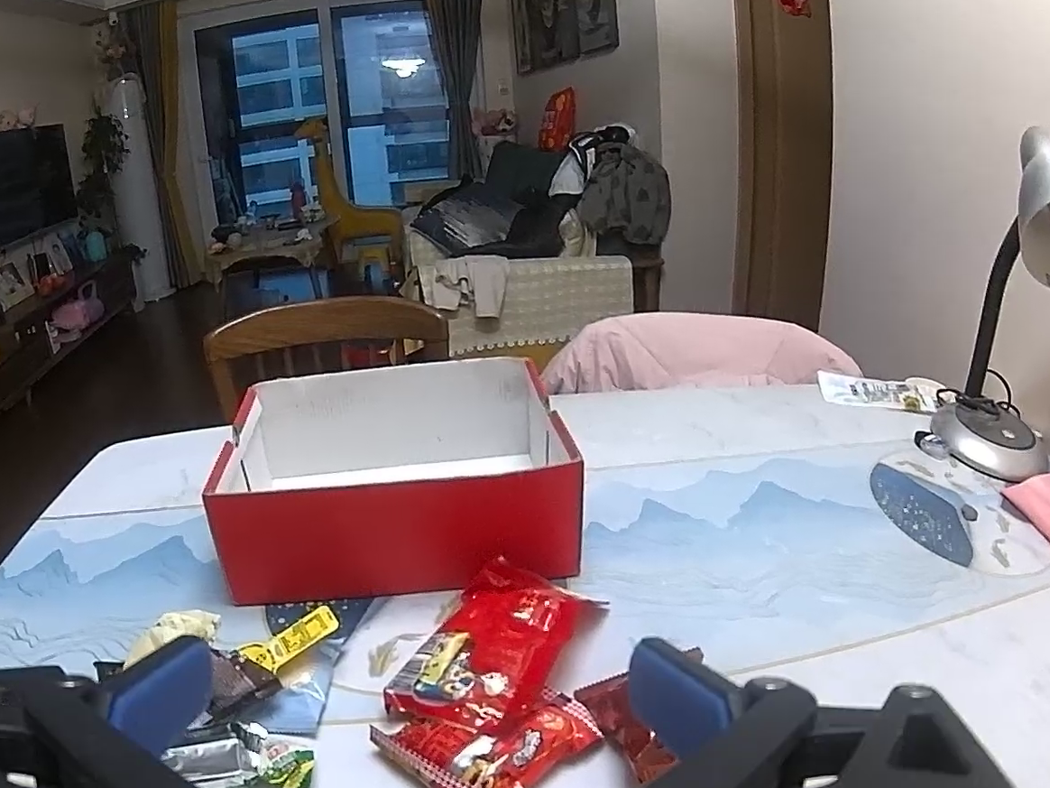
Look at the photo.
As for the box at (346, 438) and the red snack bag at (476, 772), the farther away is the box.
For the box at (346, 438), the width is 27.3 cm.
